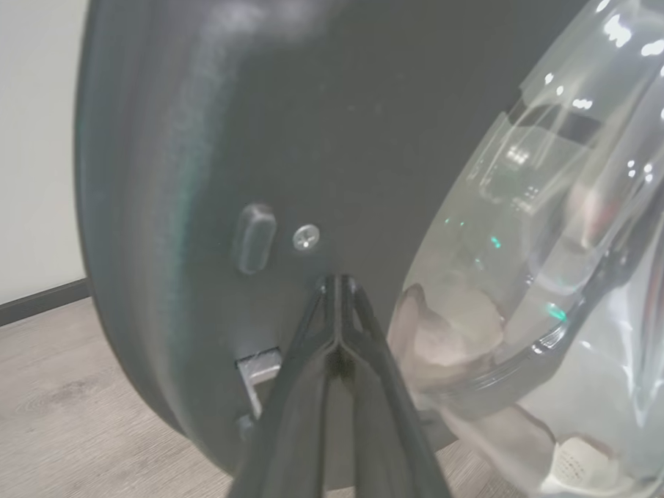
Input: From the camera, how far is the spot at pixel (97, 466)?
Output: 49 cm
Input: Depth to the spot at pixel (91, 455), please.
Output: 49 cm
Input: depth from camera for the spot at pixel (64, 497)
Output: 45 cm
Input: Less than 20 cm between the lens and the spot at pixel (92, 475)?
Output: No
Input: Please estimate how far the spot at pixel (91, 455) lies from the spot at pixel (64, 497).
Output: 5 cm
